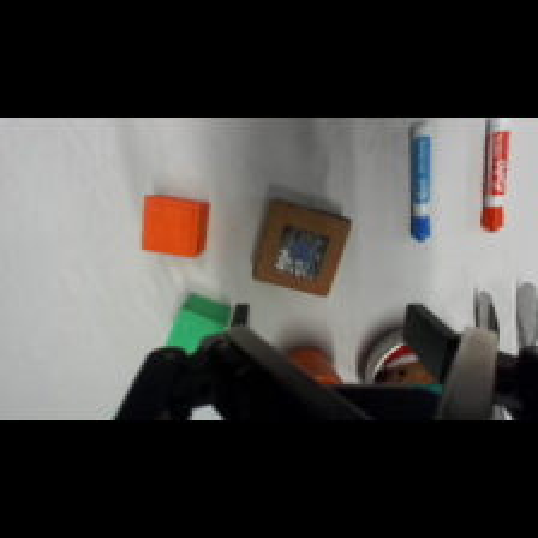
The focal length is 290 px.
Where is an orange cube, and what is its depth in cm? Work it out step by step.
Location: (176, 224)
Edge pixels: (170, 252), (178, 198)
Size in pixels = √((178 − 170)² + (252 − 198)²) = 55 px
Actual size ≈ 5.6 cm
Distance = focal length × actual size / size in pixels = 290 × 5.6 / 55 = 29.5 cm
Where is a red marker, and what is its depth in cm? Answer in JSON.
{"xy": [495, 176], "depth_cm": 32.7}
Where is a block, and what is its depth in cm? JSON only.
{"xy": [301, 246], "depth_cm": 31.7}
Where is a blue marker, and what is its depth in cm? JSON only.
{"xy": [419, 181], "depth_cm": 32.6}
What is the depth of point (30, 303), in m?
0.367
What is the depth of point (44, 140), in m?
0.322
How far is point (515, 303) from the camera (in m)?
0.376
